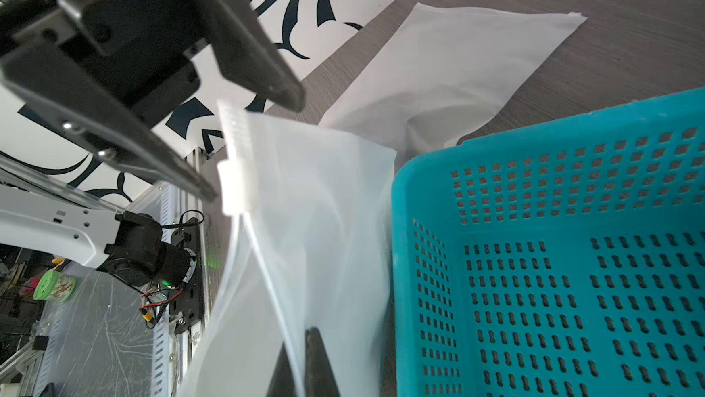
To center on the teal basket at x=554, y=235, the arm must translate right.
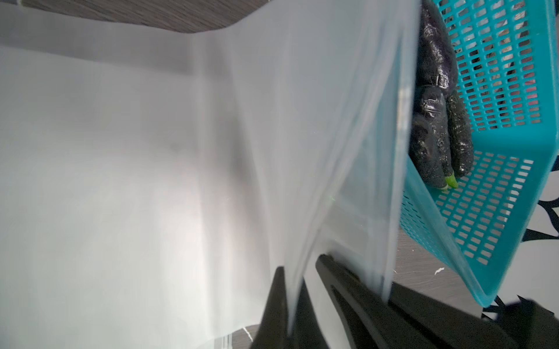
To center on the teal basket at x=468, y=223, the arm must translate right.
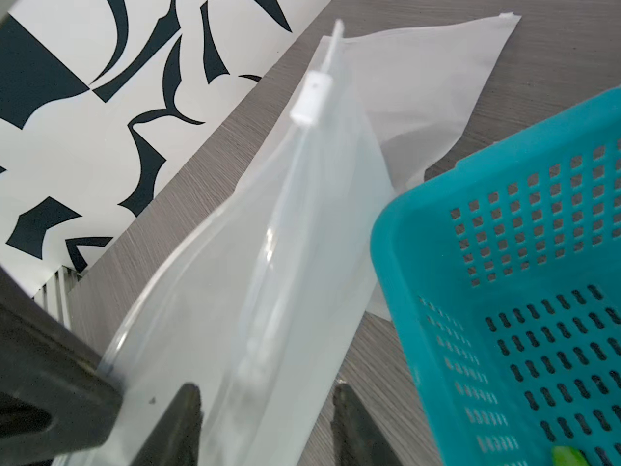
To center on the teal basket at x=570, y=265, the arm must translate right.
